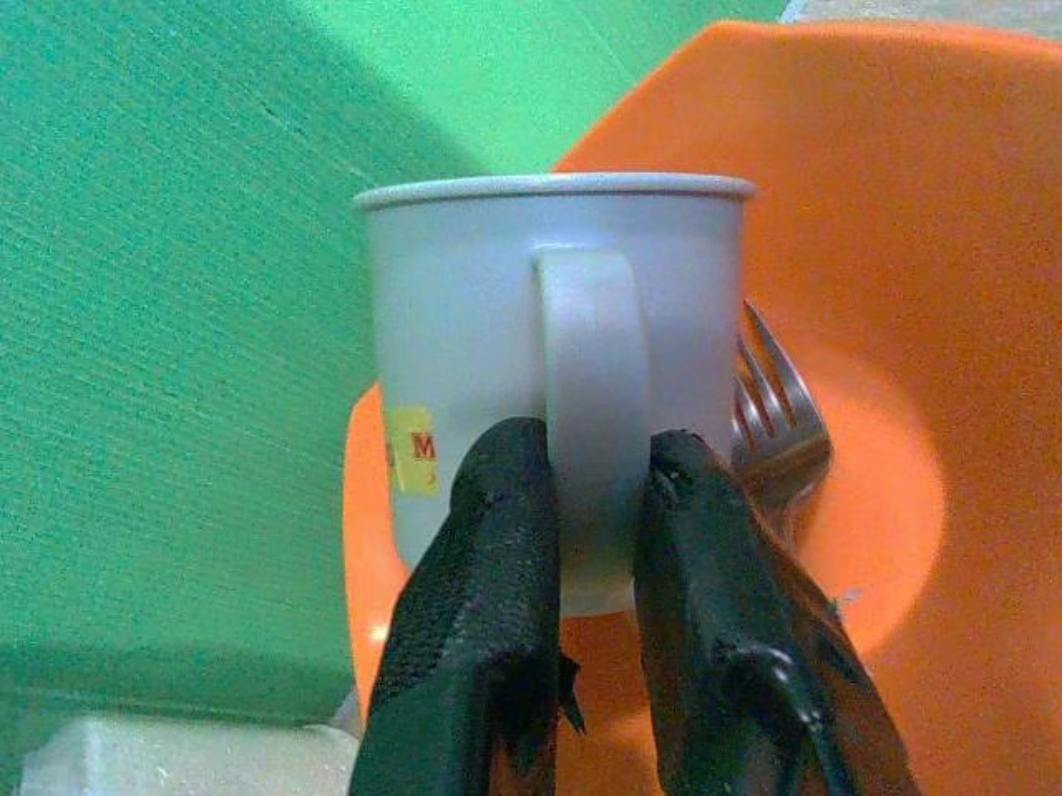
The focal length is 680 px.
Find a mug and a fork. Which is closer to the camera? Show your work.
Mug: at (566, 299), depth ≈ 8.5 cm
Fork: at (784, 448), depth ≈ 16.2 cm
Comparison: 8.5 < 16.2
Closer to the camera: mug
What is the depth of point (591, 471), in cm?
8.4
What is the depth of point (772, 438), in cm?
16.3
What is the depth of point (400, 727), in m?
0.056
